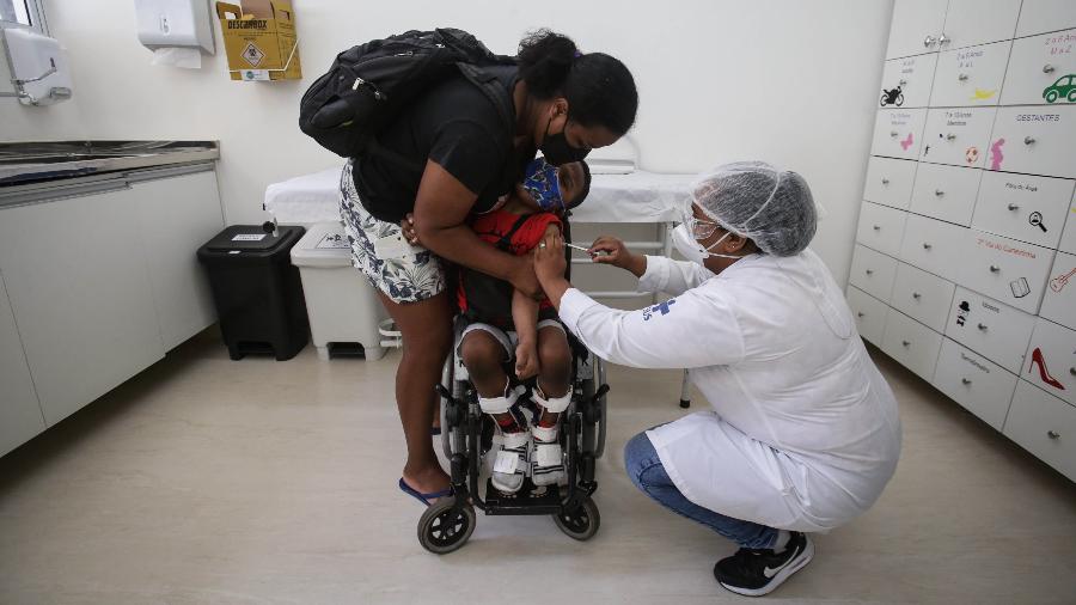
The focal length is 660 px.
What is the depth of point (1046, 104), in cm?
170.1
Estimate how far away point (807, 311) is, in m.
1.203
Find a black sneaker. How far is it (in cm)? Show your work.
Pixel: (763, 567)
Opposite edges: (717, 582), (813, 549)
Apparent span = sqrt((813 - 717)^2 + (582 - 549)^2) = 102 px
Physical span ≈ 21.6 cm
Distance from the camera = focal length * physical span / apparent span = 660 * 21.6 / 102 = 139.8 cm
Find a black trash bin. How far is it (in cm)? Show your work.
Pixel: (257, 289)
Opposite edges: (240, 225), (277, 359)
Apparent span = sqrt((277 - 240)^2 + (359 - 225)^2) = 139 px
Physical span ≈ 50.9 cm
Distance from the camera = focal length * physical span / apparent span = 660 * 50.9 / 139 = 241.7 cm
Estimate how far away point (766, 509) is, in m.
1.285
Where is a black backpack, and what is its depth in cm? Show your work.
Pixel: (392, 86)
Opposite edges: (299, 120), (512, 57)
Apparent span = sqrt((512 - 299)^2 + (120 - 57)^2) = 222 px
Physical span ≈ 40.9 cm
Distance from the camera = focal length * physical span / apparent span = 660 * 40.9 / 222 = 121.6 cm
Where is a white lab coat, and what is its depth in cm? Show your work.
Pixel: (759, 389)
Opposite edges: (642, 276), (876, 496)
Apparent span = sqrt((876 - 642)^2 + (496 - 276)^2) = 321 px
Physical span ≈ 62.0 cm
Distance from the camera = focal length * physical span / apparent span = 660 * 62.0 / 321 = 127.5 cm
